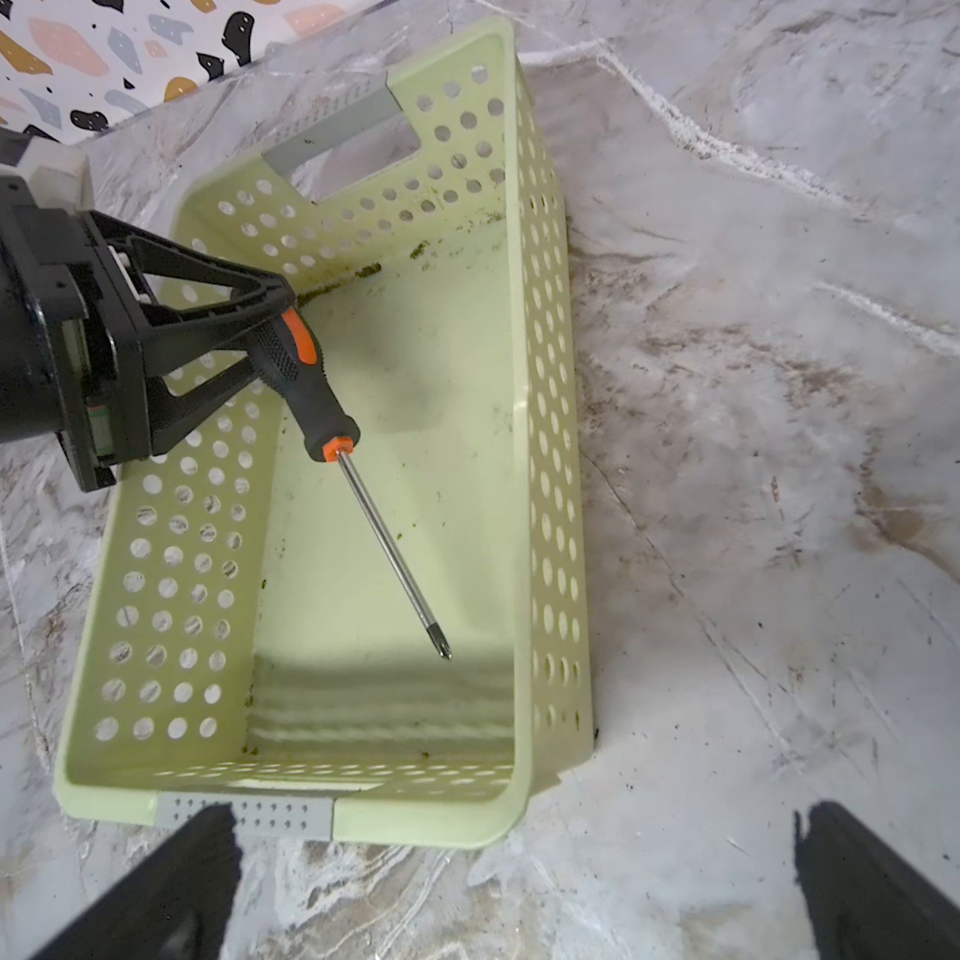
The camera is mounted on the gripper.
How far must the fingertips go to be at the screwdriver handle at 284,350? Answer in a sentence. Right now, the screwdriver handle at 284,350 is 22.5 centimetres from the gripper tips.
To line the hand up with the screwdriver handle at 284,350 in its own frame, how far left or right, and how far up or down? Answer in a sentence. The sideways and vertical offset from the gripper's axis to the screwdriver handle at 284,350 is 10.2 centimetres left and 2.9 centimetres up.
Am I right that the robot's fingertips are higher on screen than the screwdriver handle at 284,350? No.
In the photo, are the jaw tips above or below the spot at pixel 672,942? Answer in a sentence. In the photo, the jaw tips are above the spot at pixel 672,942.
